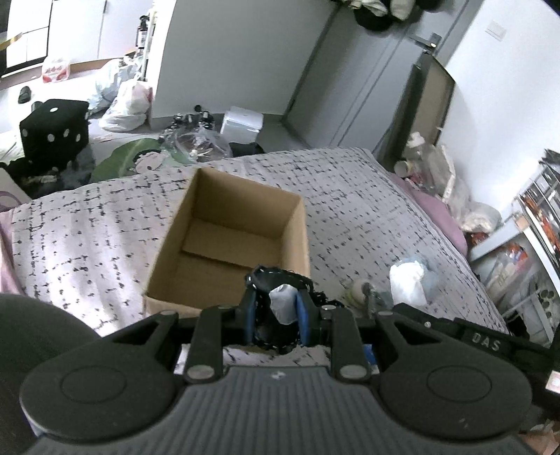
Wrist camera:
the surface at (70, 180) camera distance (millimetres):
830
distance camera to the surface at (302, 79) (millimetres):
1506
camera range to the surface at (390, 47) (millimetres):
990
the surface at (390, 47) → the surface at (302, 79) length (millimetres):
664
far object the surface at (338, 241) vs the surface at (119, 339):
surface at (338, 241)
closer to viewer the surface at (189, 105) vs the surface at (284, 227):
surface at (284, 227)
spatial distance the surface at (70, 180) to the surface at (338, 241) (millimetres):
1079
